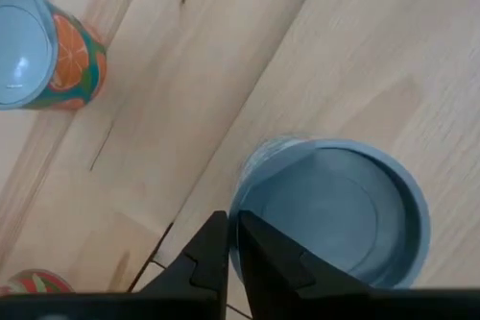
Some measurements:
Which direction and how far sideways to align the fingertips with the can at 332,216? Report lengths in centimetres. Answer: right 3.5
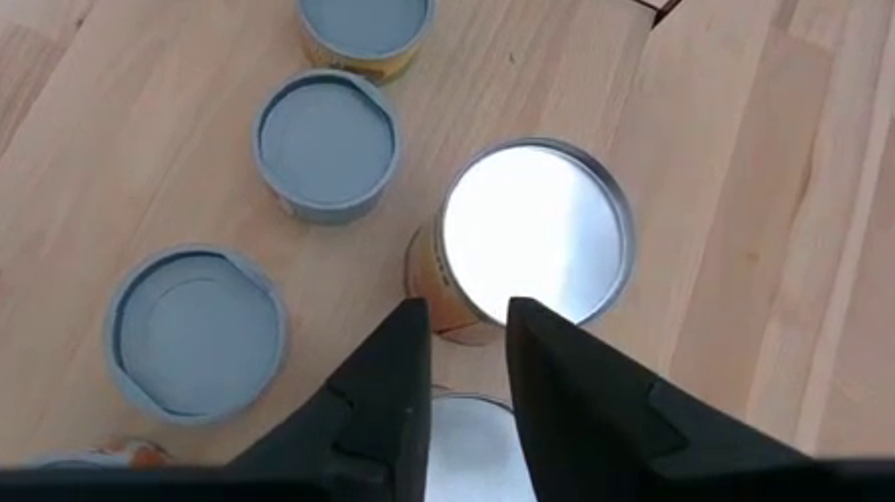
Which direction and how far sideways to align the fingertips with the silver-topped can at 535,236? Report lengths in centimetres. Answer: right 2.8
